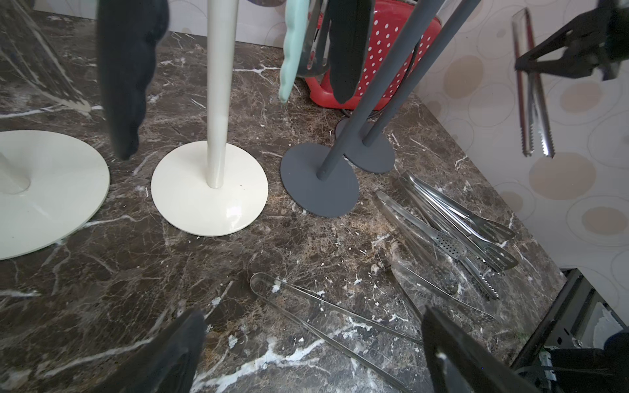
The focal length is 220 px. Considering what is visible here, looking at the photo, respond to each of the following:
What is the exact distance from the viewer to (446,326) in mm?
79

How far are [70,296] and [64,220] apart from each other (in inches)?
2.79

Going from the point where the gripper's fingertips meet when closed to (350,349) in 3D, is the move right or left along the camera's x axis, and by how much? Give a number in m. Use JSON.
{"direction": "right", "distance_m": 0.044}

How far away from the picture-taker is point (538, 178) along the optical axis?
54.0 centimetres

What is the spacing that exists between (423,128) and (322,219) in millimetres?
436

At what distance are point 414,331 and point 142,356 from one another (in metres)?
0.314

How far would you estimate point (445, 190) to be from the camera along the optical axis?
1.579 ft

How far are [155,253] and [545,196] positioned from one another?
2.612 feet

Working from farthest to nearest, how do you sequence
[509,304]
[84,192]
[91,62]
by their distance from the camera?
[509,304] > [91,62] > [84,192]

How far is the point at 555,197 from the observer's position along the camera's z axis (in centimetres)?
52.1

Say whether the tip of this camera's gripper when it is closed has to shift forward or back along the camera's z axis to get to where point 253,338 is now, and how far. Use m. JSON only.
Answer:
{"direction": "forward", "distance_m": 0.128}

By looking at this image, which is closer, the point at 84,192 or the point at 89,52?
the point at 84,192

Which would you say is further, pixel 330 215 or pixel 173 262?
pixel 330 215

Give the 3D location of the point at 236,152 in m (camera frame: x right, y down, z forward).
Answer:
(-0.112, -0.060, 0.326)

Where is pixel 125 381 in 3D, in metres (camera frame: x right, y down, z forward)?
(-0.051, 0.048, 0.060)

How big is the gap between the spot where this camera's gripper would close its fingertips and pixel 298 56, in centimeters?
13.7

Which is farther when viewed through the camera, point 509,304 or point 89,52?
point 509,304

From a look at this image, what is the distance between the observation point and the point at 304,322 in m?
0.245

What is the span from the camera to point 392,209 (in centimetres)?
38.8

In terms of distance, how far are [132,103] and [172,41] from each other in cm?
45.2

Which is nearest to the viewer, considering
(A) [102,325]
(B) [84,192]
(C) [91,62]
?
(A) [102,325]

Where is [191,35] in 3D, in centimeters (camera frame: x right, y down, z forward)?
(-24.0, -30.1, 43.9)

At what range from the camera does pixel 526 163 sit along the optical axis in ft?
1.815

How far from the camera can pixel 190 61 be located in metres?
0.399

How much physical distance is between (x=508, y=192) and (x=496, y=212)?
0.139 meters

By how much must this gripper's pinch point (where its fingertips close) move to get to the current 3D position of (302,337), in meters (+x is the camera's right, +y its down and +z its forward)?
(-0.010, 0.094, 0.144)

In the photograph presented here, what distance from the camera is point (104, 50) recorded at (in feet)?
0.236
